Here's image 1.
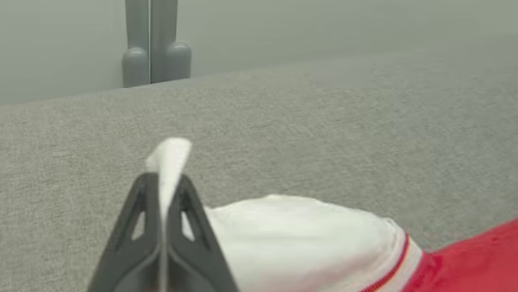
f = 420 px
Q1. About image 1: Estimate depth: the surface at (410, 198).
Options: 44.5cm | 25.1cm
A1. 25.1cm

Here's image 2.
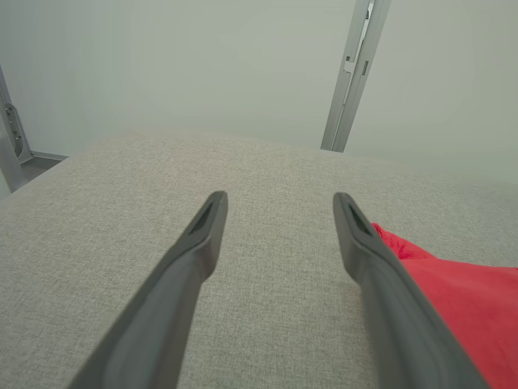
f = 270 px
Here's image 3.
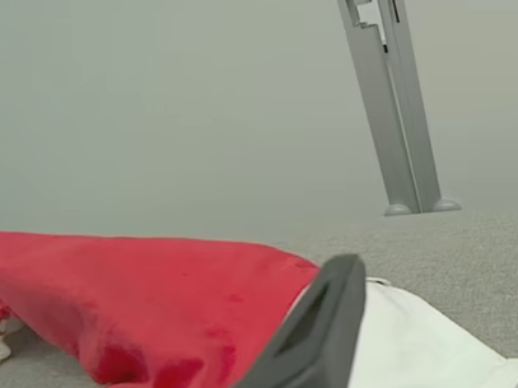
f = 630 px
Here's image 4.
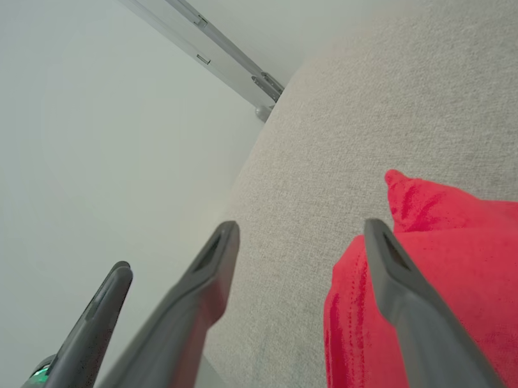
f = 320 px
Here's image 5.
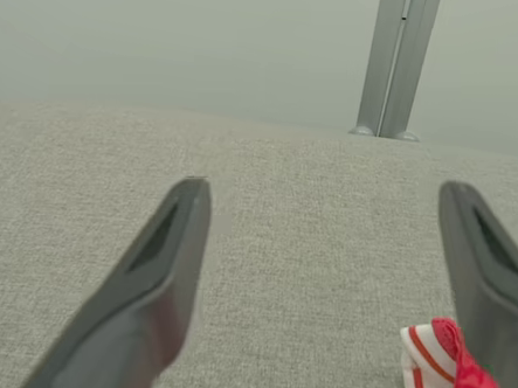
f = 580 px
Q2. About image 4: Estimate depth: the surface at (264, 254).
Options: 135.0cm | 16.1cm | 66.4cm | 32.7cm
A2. 32.7cm

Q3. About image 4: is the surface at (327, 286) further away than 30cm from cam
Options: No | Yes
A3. No

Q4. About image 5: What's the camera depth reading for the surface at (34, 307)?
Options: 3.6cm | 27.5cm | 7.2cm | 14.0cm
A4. 27.5cm

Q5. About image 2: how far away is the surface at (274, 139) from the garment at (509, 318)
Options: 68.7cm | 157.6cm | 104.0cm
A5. 68.7cm

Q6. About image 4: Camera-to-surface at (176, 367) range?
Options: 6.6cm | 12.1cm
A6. 6.6cm

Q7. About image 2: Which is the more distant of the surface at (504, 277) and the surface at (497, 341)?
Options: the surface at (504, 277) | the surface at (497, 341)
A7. the surface at (504, 277)

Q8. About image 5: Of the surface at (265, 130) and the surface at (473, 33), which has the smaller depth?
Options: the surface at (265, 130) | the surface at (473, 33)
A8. the surface at (265, 130)

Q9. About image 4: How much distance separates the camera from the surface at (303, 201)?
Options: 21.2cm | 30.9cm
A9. 30.9cm

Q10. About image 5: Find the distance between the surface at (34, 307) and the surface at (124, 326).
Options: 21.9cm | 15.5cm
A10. 21.9cm

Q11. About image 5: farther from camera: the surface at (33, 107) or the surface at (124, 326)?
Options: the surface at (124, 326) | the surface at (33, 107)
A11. the surface at (33, 107)

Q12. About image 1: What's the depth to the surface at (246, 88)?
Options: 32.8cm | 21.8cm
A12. 32.8cm

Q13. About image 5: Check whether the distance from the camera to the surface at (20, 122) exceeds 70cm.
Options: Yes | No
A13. No

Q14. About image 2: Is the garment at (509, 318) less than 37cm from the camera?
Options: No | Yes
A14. Yes

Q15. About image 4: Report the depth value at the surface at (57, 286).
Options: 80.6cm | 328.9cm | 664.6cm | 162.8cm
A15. 80.6cm

